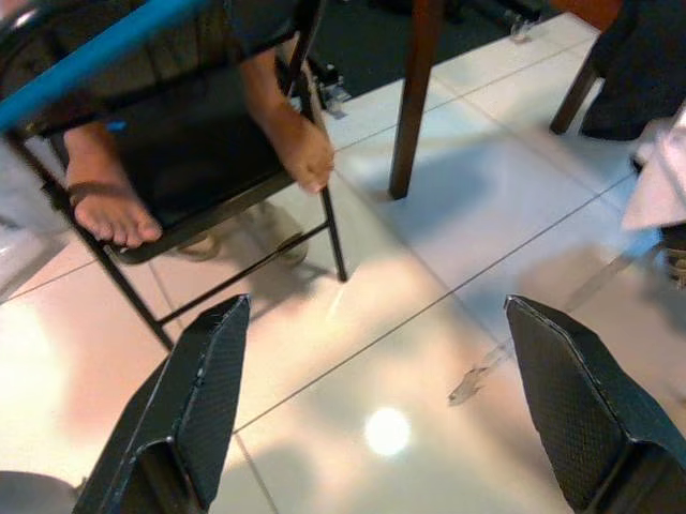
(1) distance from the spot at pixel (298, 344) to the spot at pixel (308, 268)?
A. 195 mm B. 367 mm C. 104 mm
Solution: A. 195 mm
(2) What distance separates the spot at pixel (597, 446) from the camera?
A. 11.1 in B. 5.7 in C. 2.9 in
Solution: C. 2.9 in
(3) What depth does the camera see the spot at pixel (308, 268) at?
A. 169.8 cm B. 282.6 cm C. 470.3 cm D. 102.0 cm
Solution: D. 102.0 cm
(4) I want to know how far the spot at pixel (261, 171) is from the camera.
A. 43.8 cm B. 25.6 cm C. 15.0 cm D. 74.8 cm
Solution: D. 74.8 cm
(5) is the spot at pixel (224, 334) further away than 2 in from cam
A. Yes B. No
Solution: A. Yes
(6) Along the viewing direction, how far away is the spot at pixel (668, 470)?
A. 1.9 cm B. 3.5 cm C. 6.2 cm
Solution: C. 6.2 cm
